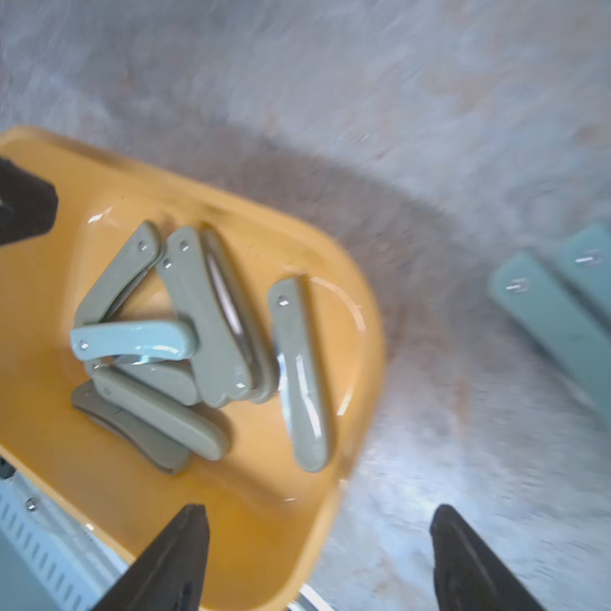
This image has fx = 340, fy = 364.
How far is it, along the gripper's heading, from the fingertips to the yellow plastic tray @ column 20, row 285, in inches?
Looking down the gripper's axis, the fingertips are behind the yellow plastic tray @ column 20, row 285 by 5.8in.

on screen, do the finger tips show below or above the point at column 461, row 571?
The finger tips appear above the point at column 461, row 571 in the 2D image.

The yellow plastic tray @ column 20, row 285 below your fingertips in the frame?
No.

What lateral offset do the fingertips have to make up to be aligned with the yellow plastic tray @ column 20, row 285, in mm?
Relative to the jaws, the side-to-side position of the yellow plastic tray @ column 20, row 285 is 197mm to the left.

